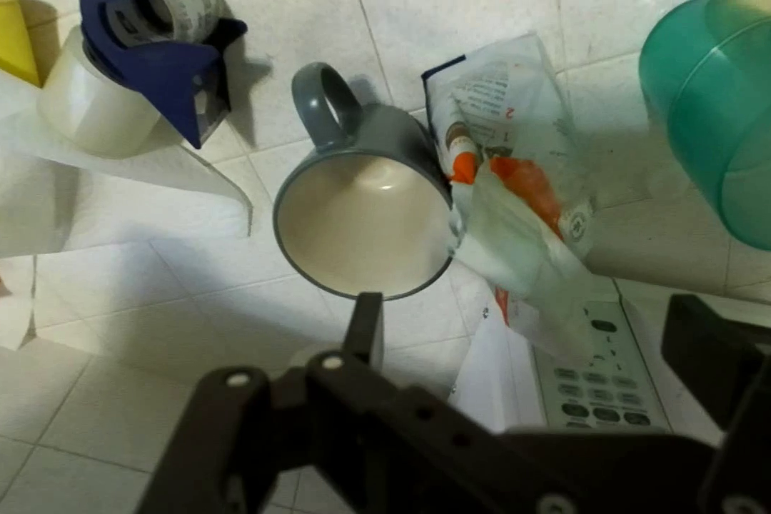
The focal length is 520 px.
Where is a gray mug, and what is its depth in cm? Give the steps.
Pixel: (366, 213)
Opposite edges: (354, 297), (383, 104)
Apparent span = sqrt((383 - 354)**2 + (297 - 104)**2) = 195 px
True span ~ 12.0 cm
Depth = focal length * true span / apparent span = 520 * 12.0 / 195 = 32.0 cm
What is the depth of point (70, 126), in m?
0.291
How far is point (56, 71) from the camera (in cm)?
28.2
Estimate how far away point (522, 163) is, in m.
0.241
